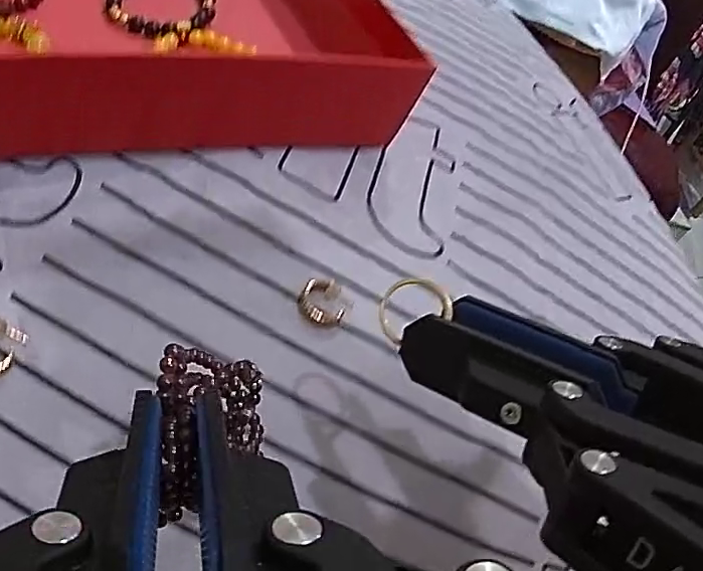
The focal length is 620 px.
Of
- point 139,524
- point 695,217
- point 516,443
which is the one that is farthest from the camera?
point 695,217

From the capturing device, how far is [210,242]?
0.218 meters

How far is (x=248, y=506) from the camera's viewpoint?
0.285 ft

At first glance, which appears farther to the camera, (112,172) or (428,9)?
(428,9)

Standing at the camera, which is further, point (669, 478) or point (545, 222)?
point (545, 222)

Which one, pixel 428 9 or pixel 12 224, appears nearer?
pixel 12 224

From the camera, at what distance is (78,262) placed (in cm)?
18.9

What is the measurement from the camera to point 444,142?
1.057 ft

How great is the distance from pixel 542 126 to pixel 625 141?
753mm

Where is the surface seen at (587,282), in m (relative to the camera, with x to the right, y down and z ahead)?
(0.127, 0.000, 0.313)

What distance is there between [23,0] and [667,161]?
1.343 metres

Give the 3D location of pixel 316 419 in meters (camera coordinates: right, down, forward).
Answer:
(-0.010, 0.044, 0.200)

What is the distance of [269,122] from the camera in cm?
24.0

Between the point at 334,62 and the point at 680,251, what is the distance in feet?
0.986

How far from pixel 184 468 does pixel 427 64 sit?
0.665 ft

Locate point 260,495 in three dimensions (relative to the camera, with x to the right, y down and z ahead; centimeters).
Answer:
(-1.2, 3.2, 9.0)

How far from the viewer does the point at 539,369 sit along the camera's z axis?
143 mm

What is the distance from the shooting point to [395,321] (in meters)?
0.239

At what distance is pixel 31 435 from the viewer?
153 mm

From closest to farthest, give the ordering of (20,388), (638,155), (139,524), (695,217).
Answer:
(139,524) → (20,388) → (638,155) → (695,217)

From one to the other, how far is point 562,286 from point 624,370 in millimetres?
155

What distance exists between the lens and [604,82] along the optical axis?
988 mm

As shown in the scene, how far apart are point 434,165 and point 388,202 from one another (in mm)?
49
